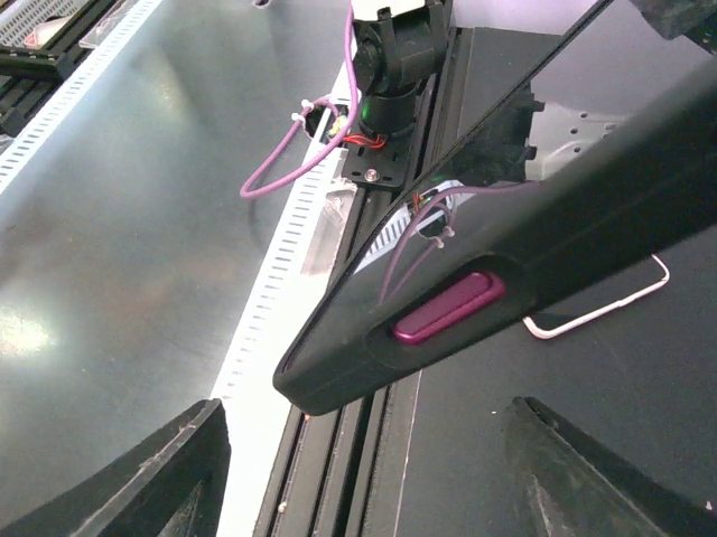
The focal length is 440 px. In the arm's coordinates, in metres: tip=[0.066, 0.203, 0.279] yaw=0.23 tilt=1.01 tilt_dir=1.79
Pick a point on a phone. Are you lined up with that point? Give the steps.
Phone: at (648, 276)
Spot straight below the gripper: (366, 422)
Offset right in the picture ≈ 0.273 m
Offset up in the picture ≈ 0.192 m
Picture right, in the arm's axes = (cos(yaw), sin(yaw)) = (cos(0.23), sin(0.23)) = (0.974, 0.228)
Picture up, in the arm's axes = (-sin(yaw), cos(yaw)) = (-0.228, 0.974)
Move = offset right · picture right + offset up · picture up = 0.273 · (0.974, 0.228) + 0.192 · (-0.228, 0.974) = (0.222, 0.249) m
Target = tip + move = (0.066, 0.203) + (0.222, 0.249) = (0.288, 0.452) m
Distance to move = √(0.222² + 0.249²) = 0.334 m
Lined up (within 0.02 m)? 0.334 ≥ 0.02, so no
